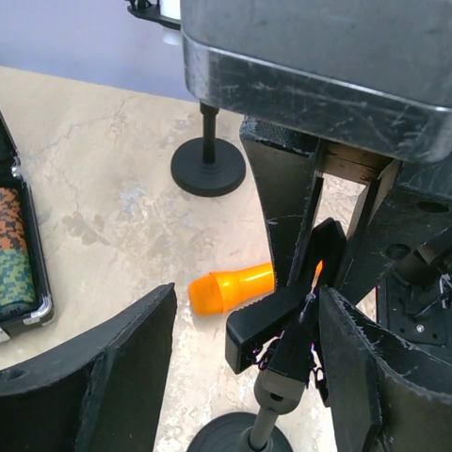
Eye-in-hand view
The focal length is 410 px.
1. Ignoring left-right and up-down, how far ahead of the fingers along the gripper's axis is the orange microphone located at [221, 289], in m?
0.166 m
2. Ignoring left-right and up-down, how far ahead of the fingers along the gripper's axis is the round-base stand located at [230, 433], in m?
0.035 m
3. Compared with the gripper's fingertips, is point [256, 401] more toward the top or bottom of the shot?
bottom
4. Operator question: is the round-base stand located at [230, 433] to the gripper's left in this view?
yes
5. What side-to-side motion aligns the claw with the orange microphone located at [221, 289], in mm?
left 42 mm
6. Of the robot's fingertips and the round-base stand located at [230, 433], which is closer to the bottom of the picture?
the round-base stand located at [230, 433]
